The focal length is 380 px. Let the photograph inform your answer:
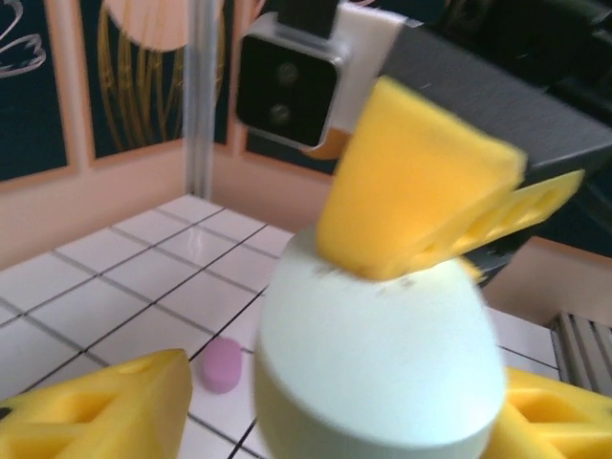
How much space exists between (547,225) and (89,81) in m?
0.722

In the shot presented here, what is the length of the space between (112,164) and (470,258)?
0.635 m

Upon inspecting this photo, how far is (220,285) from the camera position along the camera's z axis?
54.2 cm

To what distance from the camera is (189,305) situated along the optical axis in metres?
0.495

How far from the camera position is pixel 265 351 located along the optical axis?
5.7 centimetres

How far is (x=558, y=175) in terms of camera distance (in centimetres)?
7.7

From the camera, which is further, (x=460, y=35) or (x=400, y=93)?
(x=460, y=35)

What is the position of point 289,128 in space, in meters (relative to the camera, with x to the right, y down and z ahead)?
(-0.006, -0.043, 0.159)

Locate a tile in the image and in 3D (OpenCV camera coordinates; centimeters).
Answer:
[170,323], at (-16.3, 11.2, 46.0)

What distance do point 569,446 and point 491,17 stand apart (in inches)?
4.34

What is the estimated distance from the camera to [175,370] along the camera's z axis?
0.084 meters

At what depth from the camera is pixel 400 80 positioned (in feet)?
0.251

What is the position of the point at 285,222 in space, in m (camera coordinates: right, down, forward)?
(-0.039, -0.019, 0.781)

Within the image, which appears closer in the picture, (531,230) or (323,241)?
(323,241)

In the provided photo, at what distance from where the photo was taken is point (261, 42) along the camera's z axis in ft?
0.457

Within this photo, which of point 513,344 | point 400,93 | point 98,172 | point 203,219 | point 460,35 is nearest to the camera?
point 400,93

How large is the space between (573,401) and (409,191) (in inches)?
1.84

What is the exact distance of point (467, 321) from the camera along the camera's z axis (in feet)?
0.215

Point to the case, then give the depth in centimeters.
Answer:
(373, 353), 5.8 centimeters
